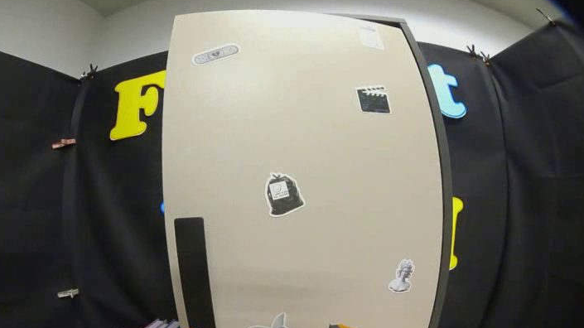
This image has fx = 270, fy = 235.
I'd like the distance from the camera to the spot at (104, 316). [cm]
74.0 cm
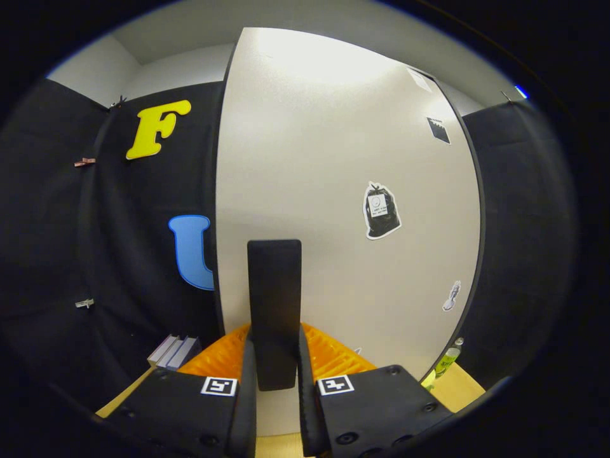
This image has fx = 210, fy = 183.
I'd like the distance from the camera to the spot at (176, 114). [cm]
66.8 cm
